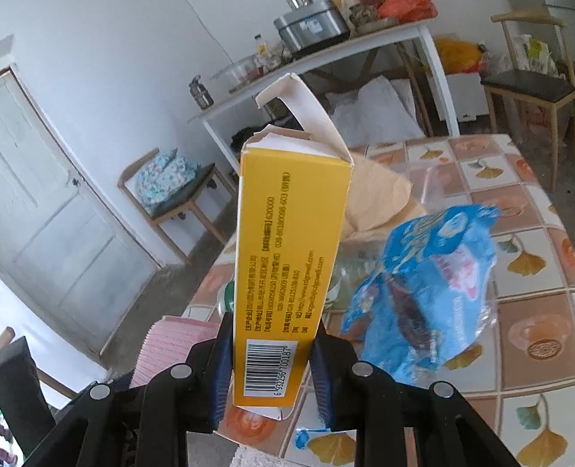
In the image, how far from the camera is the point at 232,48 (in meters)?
2.20

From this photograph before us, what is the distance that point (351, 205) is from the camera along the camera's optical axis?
12.79 inches

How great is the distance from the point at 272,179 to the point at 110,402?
0.08m

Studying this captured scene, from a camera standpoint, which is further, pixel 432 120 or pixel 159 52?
pixel 159 52

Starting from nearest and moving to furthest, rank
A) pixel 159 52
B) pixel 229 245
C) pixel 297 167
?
pixel 297 167 → pixel 229 245 → pixel 159 52

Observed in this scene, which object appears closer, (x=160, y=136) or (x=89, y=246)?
(x=89, y=246)

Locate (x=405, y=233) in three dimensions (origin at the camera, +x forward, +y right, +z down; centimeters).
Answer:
(20.5, 9.4, -0.1)

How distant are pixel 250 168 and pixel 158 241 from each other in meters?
1.90

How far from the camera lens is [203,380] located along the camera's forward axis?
0.07 metres

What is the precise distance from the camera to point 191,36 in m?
1.95

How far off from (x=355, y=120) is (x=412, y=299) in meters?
1.42

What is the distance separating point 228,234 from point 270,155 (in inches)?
69.05

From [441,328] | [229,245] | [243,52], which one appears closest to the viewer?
[441,328]

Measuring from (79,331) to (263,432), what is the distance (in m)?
1.77

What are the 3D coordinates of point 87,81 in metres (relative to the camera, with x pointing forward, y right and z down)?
(1.292, -1.324, -1.080)

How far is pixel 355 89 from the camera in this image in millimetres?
1603

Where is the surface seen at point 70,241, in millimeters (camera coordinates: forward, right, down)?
(1367, -1379, 24)

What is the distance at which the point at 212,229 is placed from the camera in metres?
1.49

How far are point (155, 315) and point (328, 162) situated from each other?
1671 mm

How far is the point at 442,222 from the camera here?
0.18 m

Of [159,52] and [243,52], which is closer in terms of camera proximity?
[159,52]

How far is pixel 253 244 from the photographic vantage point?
0.266ft

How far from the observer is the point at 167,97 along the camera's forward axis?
1.79 m
